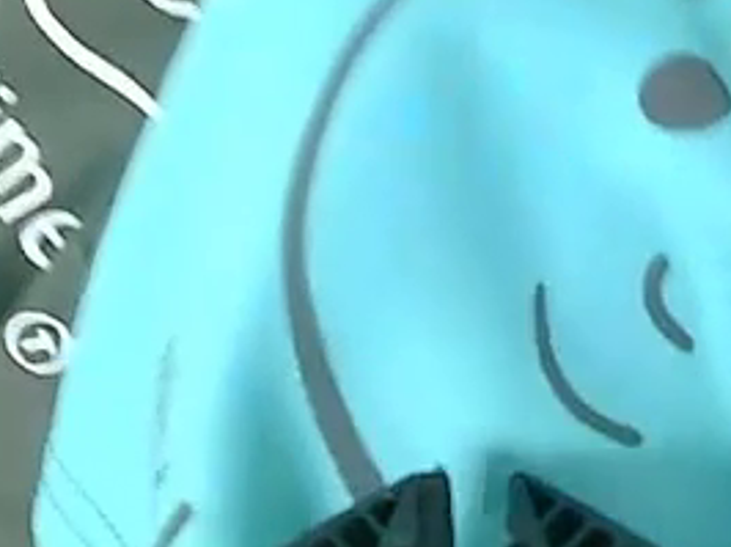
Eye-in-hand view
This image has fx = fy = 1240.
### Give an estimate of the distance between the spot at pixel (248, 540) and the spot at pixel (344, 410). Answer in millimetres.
~17 millimetres

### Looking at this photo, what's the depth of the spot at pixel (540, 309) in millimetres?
~138 millimetres

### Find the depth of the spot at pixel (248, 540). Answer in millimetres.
~135 millimetres

